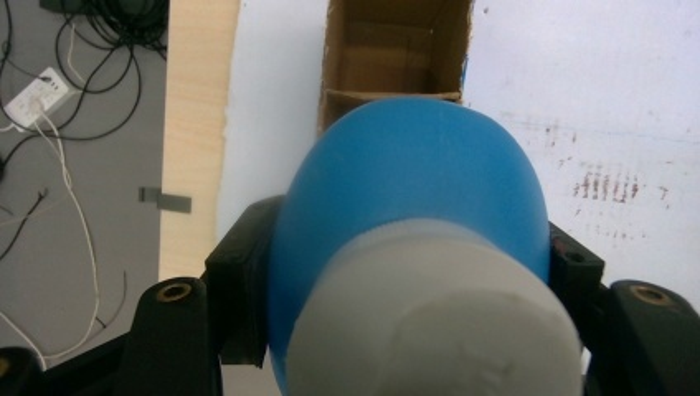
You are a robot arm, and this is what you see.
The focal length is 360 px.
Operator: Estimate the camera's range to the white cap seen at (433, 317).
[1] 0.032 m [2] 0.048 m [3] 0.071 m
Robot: [2] 0.048 m
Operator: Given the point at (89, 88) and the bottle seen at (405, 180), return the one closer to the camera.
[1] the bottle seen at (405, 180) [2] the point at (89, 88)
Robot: [1] the bottle seen at (405, 180)
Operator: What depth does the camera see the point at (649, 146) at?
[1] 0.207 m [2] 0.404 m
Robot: [2] 0.404 m
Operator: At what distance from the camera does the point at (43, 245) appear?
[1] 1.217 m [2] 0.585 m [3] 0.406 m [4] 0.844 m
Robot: [1] 1.217 m
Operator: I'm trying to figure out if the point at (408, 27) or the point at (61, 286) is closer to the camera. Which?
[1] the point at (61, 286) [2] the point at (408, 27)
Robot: [2] the point at (408, 27)
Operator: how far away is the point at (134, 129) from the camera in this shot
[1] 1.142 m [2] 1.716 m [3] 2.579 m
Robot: [1] 1.142 m
